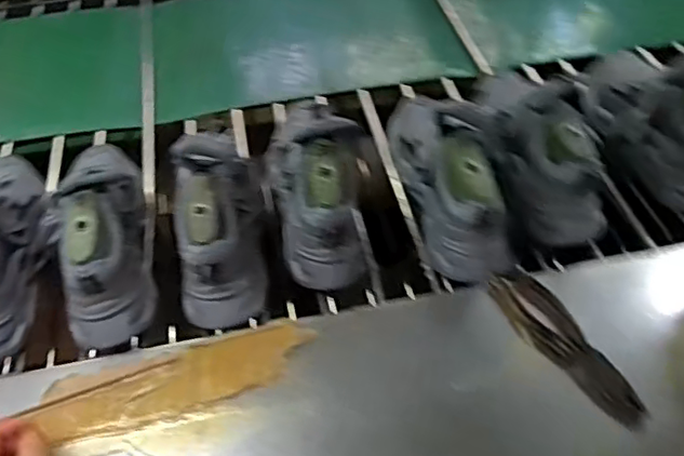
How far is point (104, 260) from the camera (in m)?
0.721
